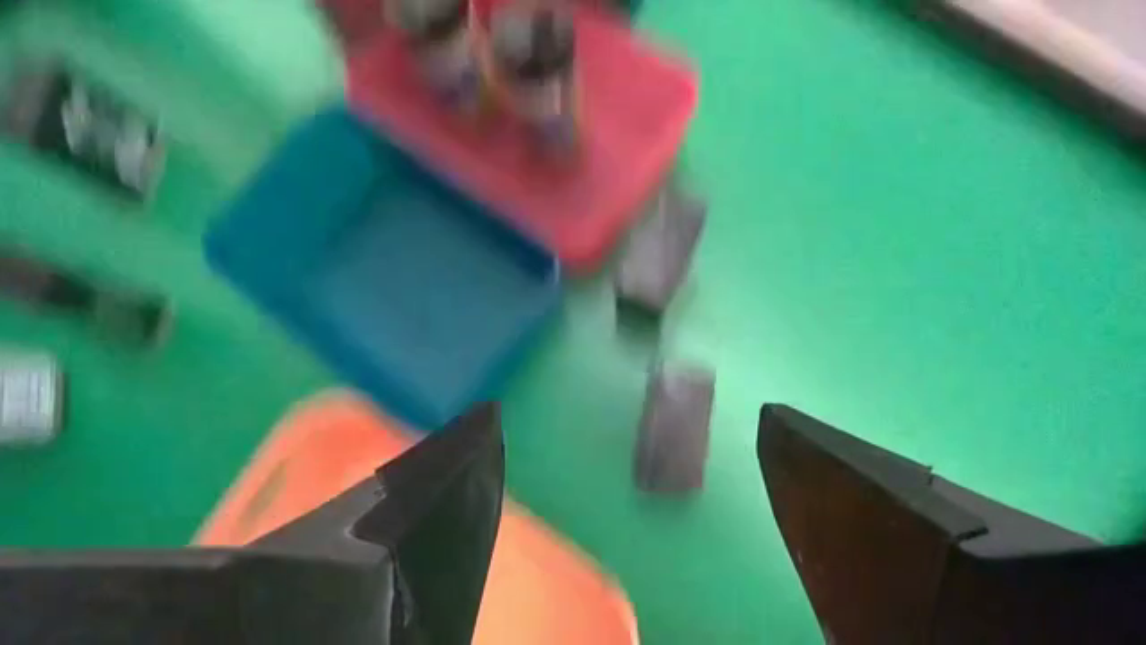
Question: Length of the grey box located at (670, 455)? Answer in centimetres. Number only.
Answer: 6

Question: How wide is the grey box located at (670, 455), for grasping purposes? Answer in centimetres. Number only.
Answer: 3

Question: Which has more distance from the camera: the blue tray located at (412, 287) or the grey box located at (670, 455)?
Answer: blue tray

